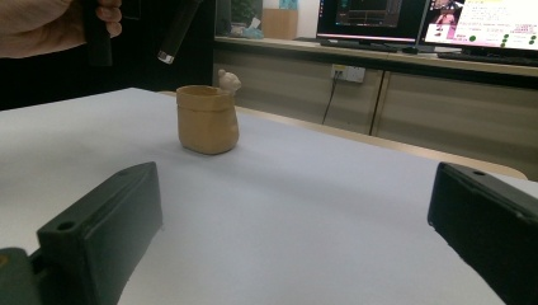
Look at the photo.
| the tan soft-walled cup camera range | 0.354 meters |
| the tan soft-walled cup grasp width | 0.078 meters |
